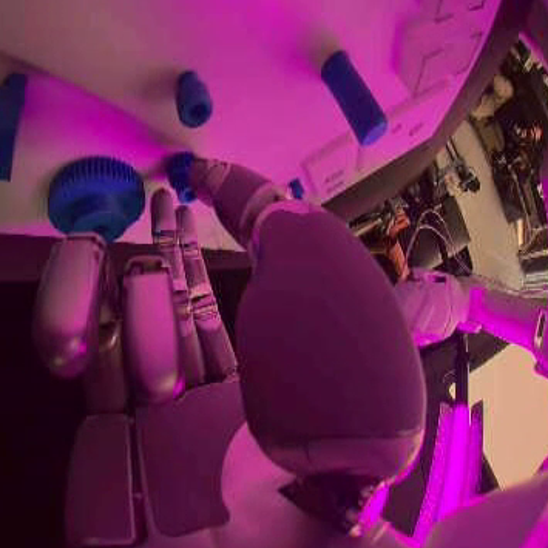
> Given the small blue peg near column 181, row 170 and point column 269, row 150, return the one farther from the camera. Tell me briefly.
Point column 269, row 150.
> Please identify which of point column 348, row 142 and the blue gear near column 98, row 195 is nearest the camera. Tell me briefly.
The blue gear near column 98, row 195 is nearer.
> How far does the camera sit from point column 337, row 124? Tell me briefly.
It's roughly 5.8 inches from the lens.
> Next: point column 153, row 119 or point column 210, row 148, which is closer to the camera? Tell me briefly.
point column 153, row 119
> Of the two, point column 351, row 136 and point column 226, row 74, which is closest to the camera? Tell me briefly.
point column 226, row 74
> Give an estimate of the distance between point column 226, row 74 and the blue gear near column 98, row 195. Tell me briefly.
Estimated: 3.2 inches.
